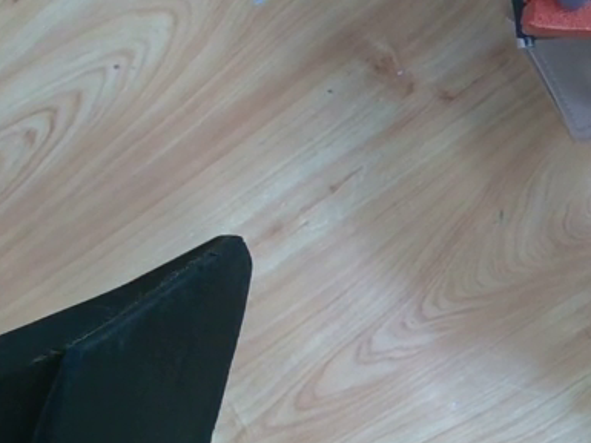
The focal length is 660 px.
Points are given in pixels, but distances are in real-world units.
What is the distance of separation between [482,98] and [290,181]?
0.11 meters

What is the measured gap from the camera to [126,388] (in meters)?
0.11

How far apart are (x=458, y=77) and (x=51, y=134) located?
0.22 meters

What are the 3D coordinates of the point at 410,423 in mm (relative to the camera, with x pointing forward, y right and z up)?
(352, 62, -107)

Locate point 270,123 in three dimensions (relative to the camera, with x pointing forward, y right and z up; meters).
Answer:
(0.356, -0.012, 0.052)

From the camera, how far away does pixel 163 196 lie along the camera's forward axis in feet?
1.23

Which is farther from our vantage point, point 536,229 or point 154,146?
point 154,146

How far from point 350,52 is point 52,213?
0.18 metres

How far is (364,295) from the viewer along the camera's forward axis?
35.2 centimetres

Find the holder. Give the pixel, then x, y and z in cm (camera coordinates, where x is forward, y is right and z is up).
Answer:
[571,91], at (30.8, 13.6, 6.5)

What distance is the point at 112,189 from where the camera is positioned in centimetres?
38.2

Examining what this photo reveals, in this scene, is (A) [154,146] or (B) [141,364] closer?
(B) [141,364]

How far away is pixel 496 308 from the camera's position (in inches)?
13.20

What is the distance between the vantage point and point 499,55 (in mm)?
323

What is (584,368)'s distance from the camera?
32.7 cm

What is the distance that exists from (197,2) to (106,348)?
29.2cm

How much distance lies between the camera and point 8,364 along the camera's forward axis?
0.09 meters

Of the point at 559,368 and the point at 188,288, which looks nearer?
the point at 188,288
